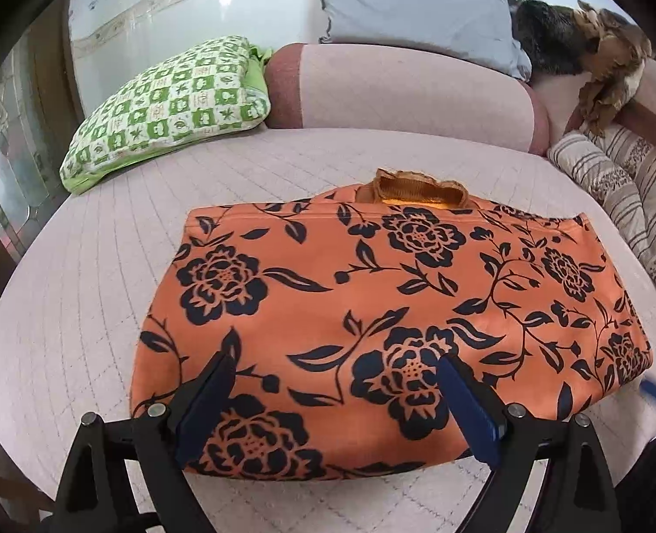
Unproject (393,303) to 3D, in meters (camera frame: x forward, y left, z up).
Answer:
(0.183, -0.046, -0.026)

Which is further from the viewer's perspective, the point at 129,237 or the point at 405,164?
the point at 405,164

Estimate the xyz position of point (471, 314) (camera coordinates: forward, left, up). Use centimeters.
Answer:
(17.2, -10.4, -3.4)

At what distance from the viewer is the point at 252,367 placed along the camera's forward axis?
5.82 inches

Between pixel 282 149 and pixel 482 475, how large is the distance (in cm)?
51.4

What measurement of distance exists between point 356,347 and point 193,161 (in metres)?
0.449

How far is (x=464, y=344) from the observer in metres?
0.155

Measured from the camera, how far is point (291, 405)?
0.132 metres

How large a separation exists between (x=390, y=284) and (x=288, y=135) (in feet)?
1.407

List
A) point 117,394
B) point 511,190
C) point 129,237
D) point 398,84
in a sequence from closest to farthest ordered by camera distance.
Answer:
point 117,394, point 129,237, point 511,190, point 398,84

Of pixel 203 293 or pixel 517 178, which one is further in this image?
pixel 517 178

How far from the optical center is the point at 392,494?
0.124 metres

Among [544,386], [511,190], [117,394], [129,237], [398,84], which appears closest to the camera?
[544,386]

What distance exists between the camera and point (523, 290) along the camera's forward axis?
0.182 m

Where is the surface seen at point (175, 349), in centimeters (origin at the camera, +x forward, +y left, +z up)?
(14.8, 10.0, -5.3)

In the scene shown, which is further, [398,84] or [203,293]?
[398,84]

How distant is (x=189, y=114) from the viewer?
0.415m

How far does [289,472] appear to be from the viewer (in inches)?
4.31

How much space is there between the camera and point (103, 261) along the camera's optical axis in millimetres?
270

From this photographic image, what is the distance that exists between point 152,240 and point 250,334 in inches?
8.92

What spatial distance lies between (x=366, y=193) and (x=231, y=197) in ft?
0.577

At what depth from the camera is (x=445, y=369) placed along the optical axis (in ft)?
0.322

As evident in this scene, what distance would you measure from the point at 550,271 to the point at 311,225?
24.4cm
